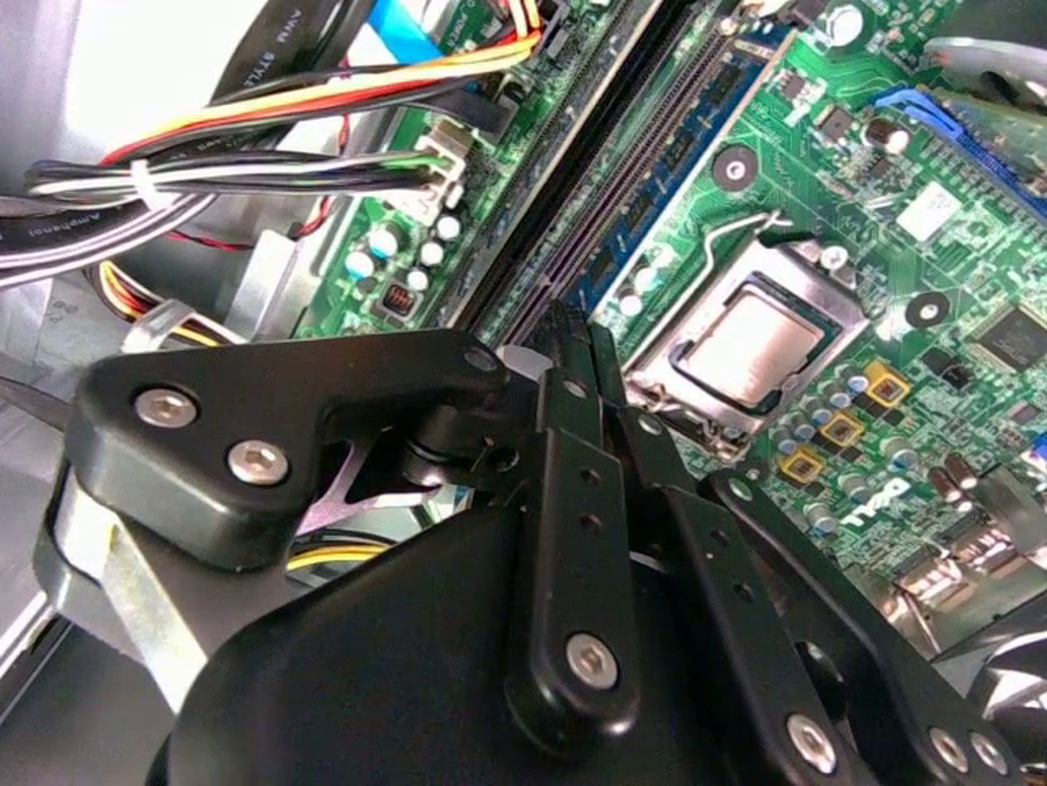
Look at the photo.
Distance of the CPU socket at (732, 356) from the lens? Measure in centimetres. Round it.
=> 19 centimetres.
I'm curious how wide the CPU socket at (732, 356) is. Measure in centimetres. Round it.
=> 6 centimetres.
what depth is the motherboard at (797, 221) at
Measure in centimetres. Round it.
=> 18 centimetres.
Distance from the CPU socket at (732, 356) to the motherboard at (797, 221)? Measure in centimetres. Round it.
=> 4 centimetres.
